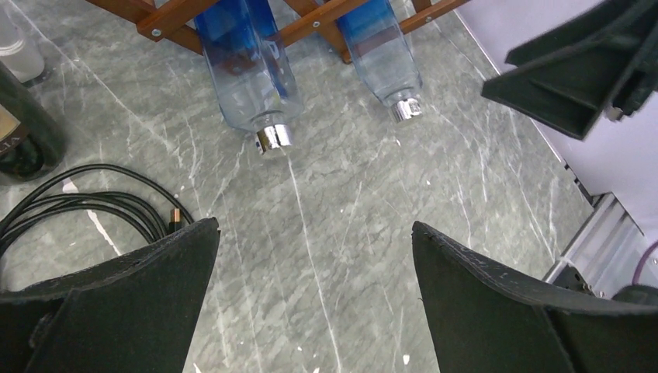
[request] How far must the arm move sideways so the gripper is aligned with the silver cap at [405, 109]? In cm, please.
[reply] 8.7 centimeters right
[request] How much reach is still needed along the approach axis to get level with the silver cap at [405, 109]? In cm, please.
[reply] 21.2 centimeters
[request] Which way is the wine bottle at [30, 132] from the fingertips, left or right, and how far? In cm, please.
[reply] 22.1 centimeters left
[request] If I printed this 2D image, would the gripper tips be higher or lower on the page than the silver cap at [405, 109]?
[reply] lower
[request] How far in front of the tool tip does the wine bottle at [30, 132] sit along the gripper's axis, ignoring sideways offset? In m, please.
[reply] 0.109 meters
